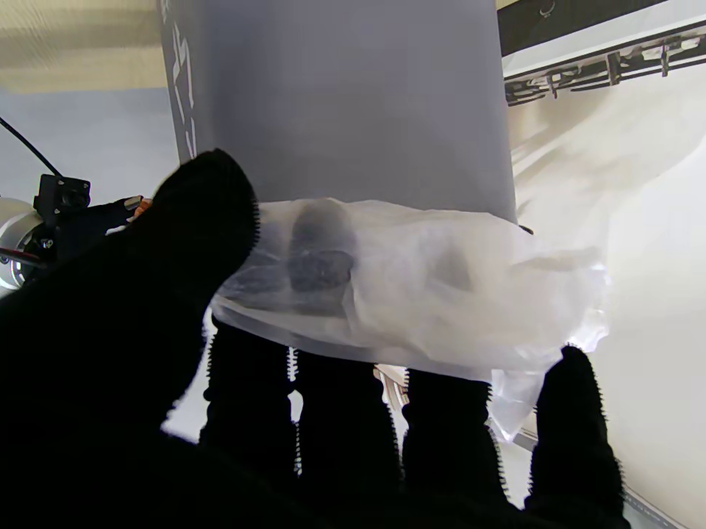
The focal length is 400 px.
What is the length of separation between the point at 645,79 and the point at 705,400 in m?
0.340

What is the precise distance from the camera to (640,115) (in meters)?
0.460

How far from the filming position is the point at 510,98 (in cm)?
57.9

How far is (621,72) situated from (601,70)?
0.85 inches

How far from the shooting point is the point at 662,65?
43.9 cm

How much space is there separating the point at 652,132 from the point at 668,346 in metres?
0.229

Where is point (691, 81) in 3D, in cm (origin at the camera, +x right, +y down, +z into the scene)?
(33.5, -18.2, 42.3)

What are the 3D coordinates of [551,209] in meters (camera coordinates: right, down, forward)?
(0.254, -0.070, 0.541)

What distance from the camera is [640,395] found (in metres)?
0.477

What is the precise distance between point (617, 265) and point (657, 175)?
0.104 metres

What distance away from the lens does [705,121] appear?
1.368ft

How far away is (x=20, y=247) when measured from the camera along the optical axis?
1.094ft

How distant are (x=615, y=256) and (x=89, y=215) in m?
0.558

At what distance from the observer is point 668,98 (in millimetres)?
438

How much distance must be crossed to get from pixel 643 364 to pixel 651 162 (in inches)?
8.71

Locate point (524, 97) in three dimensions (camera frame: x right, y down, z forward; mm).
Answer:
(229, -225, 562)

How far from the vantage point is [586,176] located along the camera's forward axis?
508 millimetres

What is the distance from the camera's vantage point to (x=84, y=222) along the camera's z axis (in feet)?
1.111
